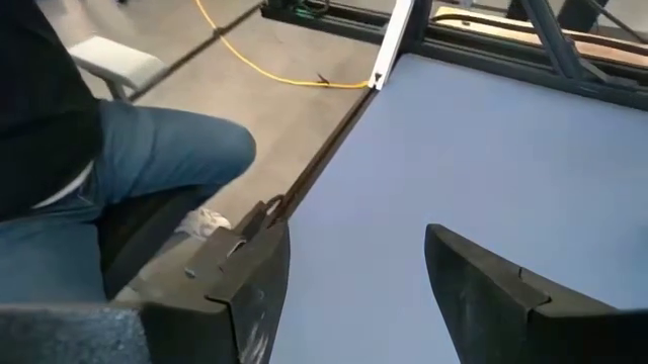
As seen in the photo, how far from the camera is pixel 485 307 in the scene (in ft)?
0.23

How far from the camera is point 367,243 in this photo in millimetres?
308

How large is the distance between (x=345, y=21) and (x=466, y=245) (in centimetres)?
54.2

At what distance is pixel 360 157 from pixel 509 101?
8.72 inches

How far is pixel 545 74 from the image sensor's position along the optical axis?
1.420ft

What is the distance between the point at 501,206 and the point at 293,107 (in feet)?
4.94

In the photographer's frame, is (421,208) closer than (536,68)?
Yes

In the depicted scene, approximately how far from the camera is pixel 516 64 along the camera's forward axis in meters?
0.45

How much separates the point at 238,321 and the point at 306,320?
224 mm

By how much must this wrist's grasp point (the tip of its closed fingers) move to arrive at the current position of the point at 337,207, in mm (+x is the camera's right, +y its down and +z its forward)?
(-1, 6, 225)

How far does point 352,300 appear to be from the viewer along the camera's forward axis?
0.903ft

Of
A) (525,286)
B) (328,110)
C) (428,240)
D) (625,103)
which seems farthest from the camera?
(328,110)

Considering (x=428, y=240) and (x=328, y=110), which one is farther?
(x=328, y=110)

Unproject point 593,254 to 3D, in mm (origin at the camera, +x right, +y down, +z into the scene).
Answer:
(242, 64, 294)

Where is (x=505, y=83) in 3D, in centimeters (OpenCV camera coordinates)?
(24.6, -13.9, 45.0)

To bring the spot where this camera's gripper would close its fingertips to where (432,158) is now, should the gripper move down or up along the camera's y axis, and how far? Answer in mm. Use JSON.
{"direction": "up", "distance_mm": 47}

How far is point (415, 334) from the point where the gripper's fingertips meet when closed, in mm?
189

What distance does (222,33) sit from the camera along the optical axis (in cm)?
222.2

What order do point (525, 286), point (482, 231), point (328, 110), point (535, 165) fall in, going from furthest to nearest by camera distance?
1. point (328, 110)
2. point (535, 165)
3. point (482, 231)
4. point (525, 286)

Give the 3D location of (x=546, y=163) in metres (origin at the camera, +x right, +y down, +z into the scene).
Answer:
(0.242, -0.023, 0.361)

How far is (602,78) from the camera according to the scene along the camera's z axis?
410mm

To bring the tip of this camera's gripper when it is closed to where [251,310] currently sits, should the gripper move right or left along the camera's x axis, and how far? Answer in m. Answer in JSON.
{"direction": "left", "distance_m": 0.027}

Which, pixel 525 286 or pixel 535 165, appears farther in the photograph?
pixel 535 165

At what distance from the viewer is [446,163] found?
366mm

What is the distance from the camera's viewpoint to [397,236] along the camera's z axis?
0.31 metres

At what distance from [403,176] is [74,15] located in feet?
10.65
